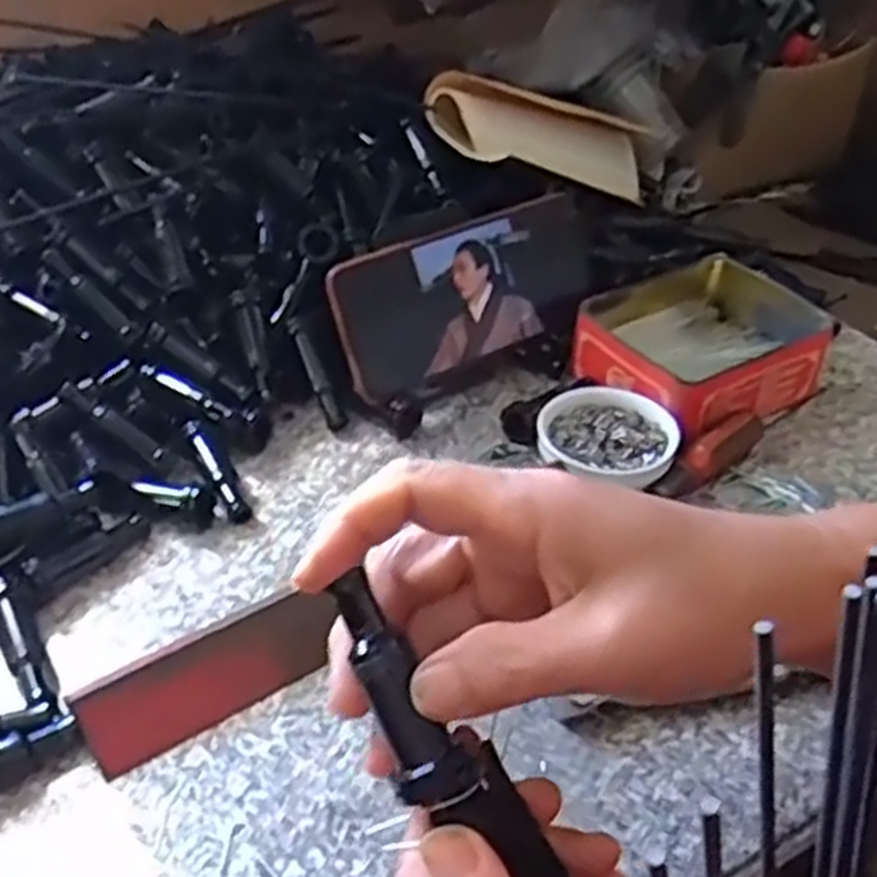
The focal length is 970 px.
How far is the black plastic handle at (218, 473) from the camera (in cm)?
51.2
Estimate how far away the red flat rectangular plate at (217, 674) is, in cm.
40.7
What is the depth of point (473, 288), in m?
0.553
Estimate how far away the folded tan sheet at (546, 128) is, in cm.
68.4
